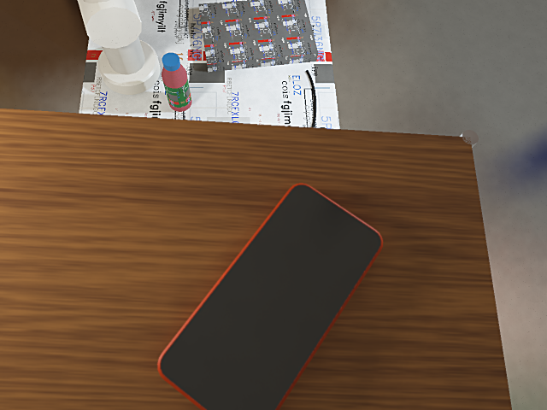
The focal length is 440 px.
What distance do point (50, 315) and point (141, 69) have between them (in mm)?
694

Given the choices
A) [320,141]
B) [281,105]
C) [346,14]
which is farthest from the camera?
[346,14]

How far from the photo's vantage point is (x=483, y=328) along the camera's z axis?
0.278m

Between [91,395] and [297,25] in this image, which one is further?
[297,25]

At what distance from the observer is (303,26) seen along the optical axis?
937 mm

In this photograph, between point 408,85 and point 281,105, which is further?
point 408,85

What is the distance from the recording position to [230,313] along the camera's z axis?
26.3 centimetres

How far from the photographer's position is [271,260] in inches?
10.87

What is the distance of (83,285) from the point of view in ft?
0.889

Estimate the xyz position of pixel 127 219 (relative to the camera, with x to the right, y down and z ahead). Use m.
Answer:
(-0.096, 0.009, 0.288)

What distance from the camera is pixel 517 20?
2.219 m

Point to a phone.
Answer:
(272, 306)

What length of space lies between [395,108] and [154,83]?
4.456 ft

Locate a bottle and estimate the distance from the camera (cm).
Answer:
(175,83), 78.8 cm

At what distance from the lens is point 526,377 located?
5.205ft

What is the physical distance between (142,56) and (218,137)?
24.48 inches

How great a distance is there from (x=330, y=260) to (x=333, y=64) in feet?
6.262

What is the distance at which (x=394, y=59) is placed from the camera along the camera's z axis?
2.076 meters

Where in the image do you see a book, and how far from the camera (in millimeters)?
(256, 34), 921 millimeters

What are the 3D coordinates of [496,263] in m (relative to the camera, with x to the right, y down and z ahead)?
(0.882, 0.232, 1.738)
